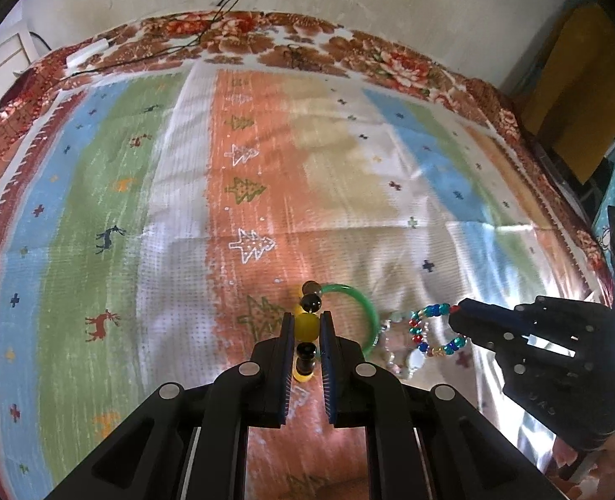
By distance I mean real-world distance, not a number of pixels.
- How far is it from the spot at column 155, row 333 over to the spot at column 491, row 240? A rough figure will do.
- 0.45 metres
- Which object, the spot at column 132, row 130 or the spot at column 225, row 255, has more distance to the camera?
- the spot at column 132, row 130
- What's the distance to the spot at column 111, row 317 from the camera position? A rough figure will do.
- 0.16 metres
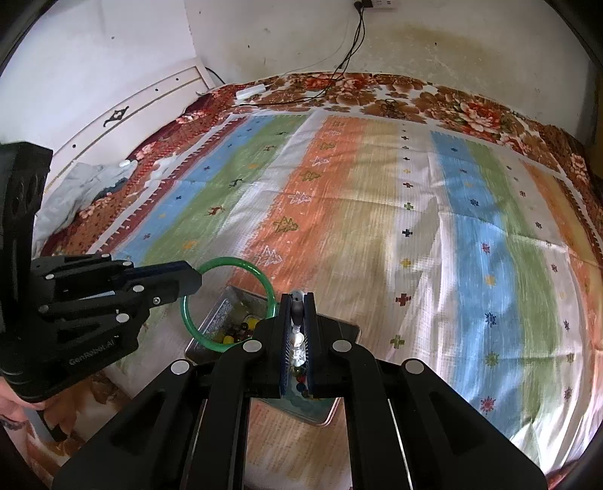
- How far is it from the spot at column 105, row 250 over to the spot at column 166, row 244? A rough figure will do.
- 0.19 metres
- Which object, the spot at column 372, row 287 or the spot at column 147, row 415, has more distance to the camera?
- the spot at column 372, row 287
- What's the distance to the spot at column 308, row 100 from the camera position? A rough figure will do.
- 0.76 metres
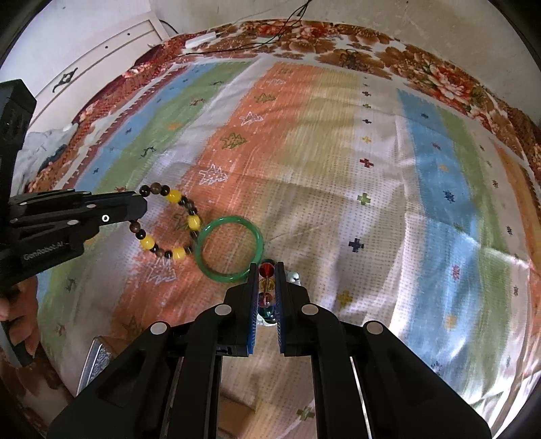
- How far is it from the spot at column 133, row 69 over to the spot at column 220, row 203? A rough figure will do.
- 0.90 metres
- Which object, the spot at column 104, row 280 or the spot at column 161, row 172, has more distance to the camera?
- the spot at column 161, row 172
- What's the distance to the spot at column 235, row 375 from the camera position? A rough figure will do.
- 0.15 metres
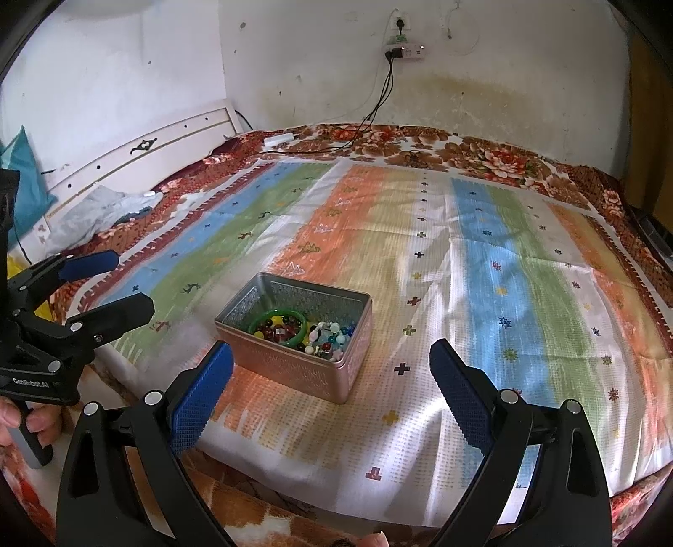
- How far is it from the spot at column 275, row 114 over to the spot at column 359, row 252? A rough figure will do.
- 1.14 metres
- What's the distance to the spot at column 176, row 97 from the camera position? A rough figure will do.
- 0.85 metres
